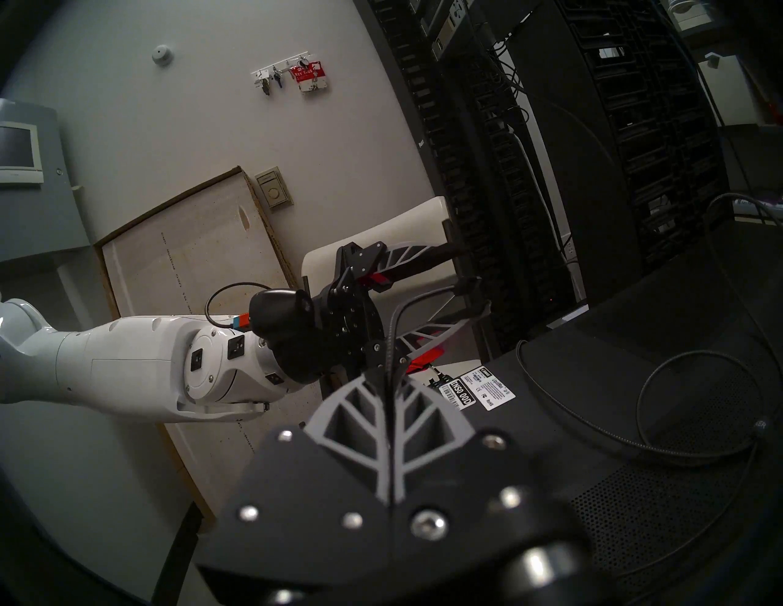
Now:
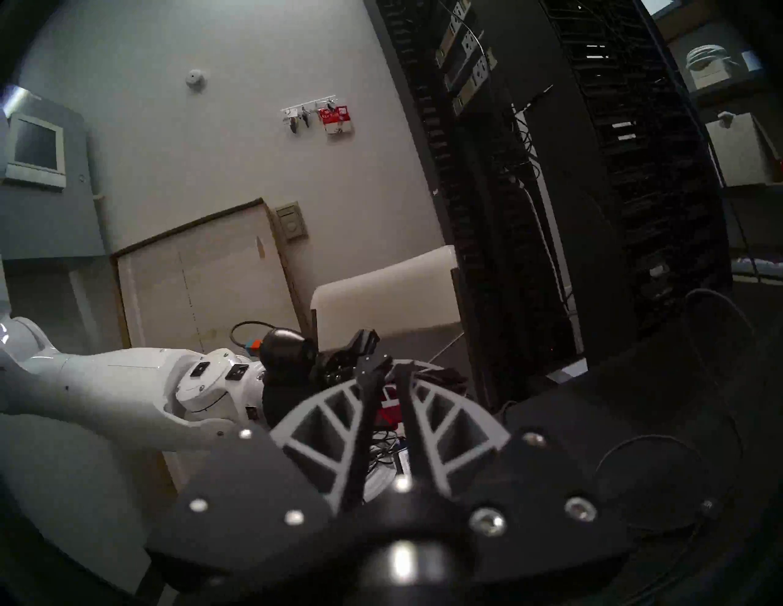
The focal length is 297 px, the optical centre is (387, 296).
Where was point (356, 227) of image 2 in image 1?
[341, 188]
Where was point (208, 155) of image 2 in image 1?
[181, 128]
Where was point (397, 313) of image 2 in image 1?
hidden
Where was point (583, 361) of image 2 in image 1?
[584, 307]
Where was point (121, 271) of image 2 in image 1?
[108, 259]
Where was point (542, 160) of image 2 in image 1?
[530, 91]
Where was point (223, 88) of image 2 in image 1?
[190, 59]
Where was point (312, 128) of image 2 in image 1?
[285, 88]
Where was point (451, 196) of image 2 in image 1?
[438, 147]
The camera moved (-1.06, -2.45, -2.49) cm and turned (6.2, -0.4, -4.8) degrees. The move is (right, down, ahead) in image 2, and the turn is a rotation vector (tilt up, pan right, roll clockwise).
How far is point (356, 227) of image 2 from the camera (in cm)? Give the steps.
Same point in image 1: (341, 188)
Lens distortion: small
Corrected for the turn = (341, 188) rotated by (-6.2, 0.4, 4.8) degrees = (352, 220)
Shift in y = 220 - 227 = -7 px, too small to triangulate
Depth by eye ≈ 110.7 cm
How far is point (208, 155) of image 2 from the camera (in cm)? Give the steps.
Same point in image 1: (181, 128)
Lens distortion: too large to triangulate
Depth by eye ≈ 102.4 cm
